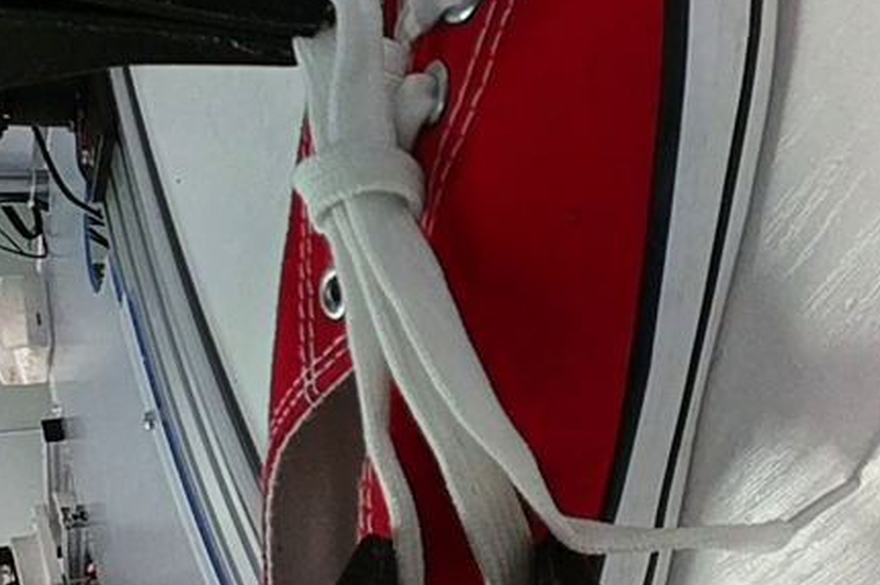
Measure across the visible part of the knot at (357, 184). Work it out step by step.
Real size ≈ 1.8 cm
Edge pixels: (299, 195), (422, 173)
Size in pixels = sqrt((422 - 299)^2 + (195 - 173)^2) = 125 px
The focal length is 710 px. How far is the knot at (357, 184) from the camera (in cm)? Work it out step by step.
Distance = focal length * real size / size in pixels = 710 * 1.8 / 125 = 10.2 cm
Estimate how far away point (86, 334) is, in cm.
52.8
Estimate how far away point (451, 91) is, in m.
0.100
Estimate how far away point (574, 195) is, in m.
0.095
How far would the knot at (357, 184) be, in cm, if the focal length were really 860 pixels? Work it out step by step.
Distance = focal length * real size / size in pixels = 860 * 1.8 / 125 = 12.4 cm
